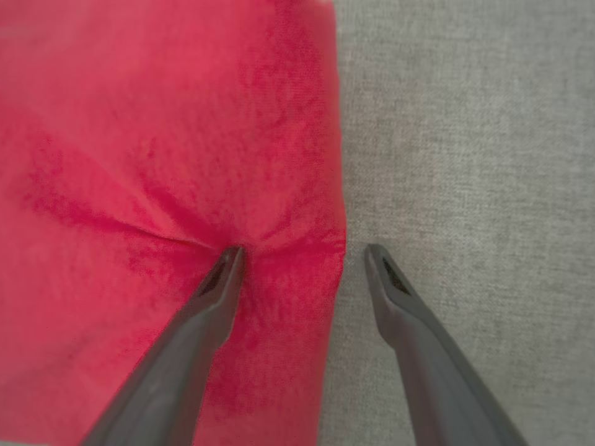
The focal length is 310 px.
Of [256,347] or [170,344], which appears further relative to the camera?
[256,347]

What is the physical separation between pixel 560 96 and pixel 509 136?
20mm

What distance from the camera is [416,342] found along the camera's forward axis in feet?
0.23

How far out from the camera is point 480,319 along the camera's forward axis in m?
0.09

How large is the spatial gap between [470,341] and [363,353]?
0.113ft

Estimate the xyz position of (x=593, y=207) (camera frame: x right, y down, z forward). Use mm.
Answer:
(90, -5, 86)

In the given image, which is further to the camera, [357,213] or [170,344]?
[357,213]

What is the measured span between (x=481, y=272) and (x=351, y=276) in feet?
0.13

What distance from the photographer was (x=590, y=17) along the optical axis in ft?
0.30

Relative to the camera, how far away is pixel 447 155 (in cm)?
9.7

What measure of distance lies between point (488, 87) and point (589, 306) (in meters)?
0.07

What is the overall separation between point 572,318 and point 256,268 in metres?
0.10

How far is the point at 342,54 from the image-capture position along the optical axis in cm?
10.6

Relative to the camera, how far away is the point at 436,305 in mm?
94

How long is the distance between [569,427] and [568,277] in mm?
49

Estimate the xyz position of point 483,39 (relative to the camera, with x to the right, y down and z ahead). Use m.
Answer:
(0.060, -0.059, 0.097)

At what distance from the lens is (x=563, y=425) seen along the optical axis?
0.277ft

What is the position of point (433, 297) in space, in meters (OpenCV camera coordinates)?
(0.044, 0.024, 0.094)

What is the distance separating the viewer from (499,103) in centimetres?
9.4

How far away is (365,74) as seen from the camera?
0.342ft
